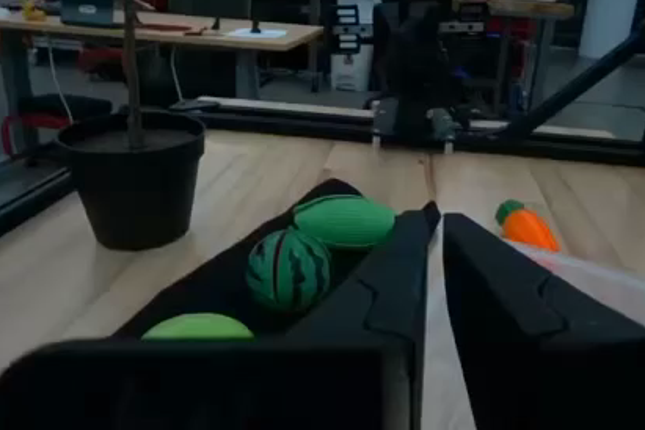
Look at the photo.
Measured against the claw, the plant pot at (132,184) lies left.
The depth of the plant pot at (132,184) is 42.8 centimeters.
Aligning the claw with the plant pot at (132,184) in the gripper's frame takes 22.9 centimeters left and 11.7 centimeters down.
